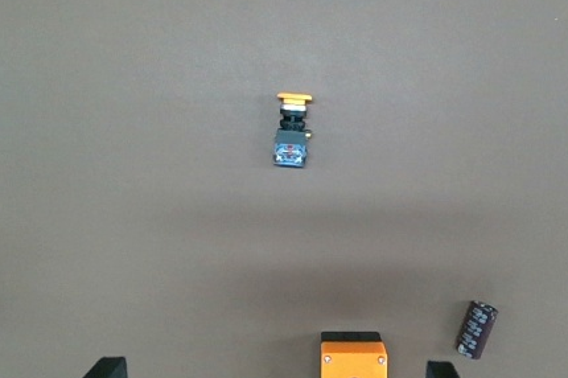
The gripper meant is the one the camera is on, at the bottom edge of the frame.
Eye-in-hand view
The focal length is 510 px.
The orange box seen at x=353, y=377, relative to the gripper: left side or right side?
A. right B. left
A
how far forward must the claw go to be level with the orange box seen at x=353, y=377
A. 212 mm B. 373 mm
B
